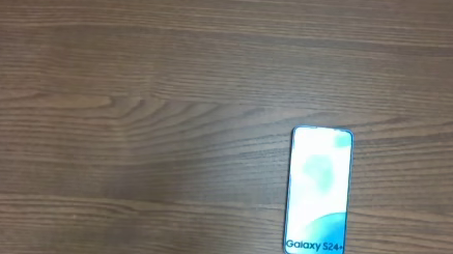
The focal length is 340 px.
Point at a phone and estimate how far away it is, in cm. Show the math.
Pixel: (320, 150)
Edges: (288, 189), (348, 194)
Apparent size = √((348 − 288)² + (194 − 189)²) = 60 px
Real size ≈ 7.5 cm
Distance = focal length × real size ÷ apparent size = 340 × 7.5 ÷ 60 = 42.5 cm
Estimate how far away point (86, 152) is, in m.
0.401
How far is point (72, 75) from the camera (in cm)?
40.2
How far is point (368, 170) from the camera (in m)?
0.426
